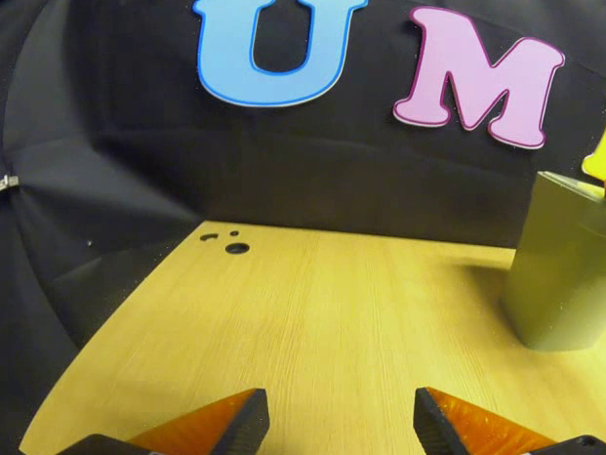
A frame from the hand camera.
The distance from the point at (162, 243) to the wooden counter near (316, 347) is 54cm.
As the crow flies, the point at (326, 257) to the point at (563, 283) is 46cm.
Measured from the camera, the farther of the point at (326, 257) and the wooden counter near (316, 347) is the point at (326, 257).
Comparing the point at (490, 281) with the point at (563, 283), the object at greater depth is the point at (490, 281).
